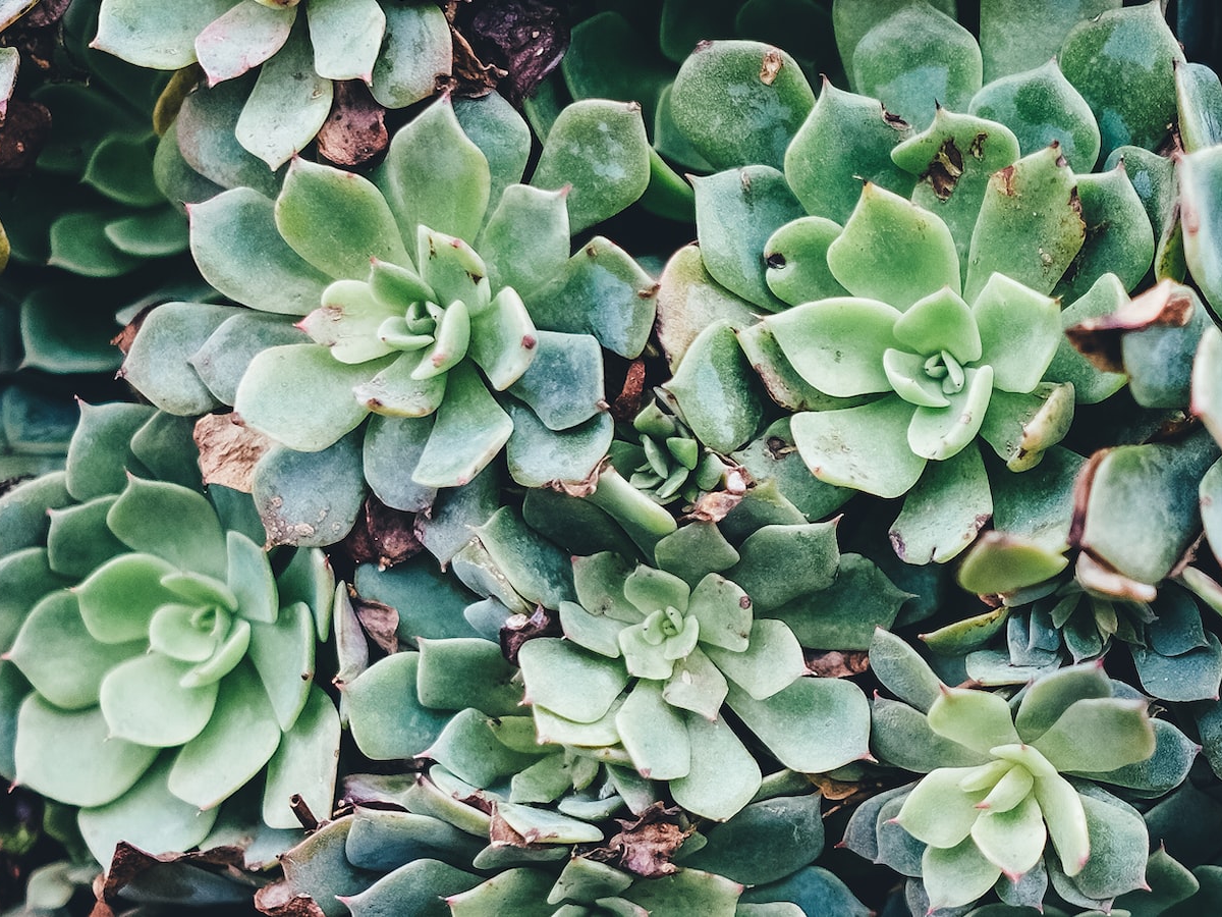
which one is more distant the leaf with brown spot at (1131, 319) or the echeveria rosette at (419, 301) Answer: echeveria rosette
Please tell me the depth of the spot at (351, 63) as seen from the camera. I need it in cm. Just the number. Answer: 30.3
I'm wondering how far the spot at (848, 411) is from the green succulent rosette at (937, 190). I need it in cm. Just the number. Answer: 4.9
Along the viewing direction, how far away is the green succulent rosette at (937, 190) (cm)? Just the number. Answer: 30.4
Find out if the spot at (848, 411) is farther than 50 centimeters from the camera Answer: No
Tell me the distance between the echeveria rosette at (419, 301) and the leaf with brown spot at (1131, 319). I need it in cm. Just the number. Answer: 15.0
Estimate the true distance between the spot at (351, 63) and the spot at (337, 466). I need it in cm. Just the number. Answer: 8.3
If I'm looking through this camera, how far away is the spot at (865, 119) (cm)? Just the number. Answer: 30.1
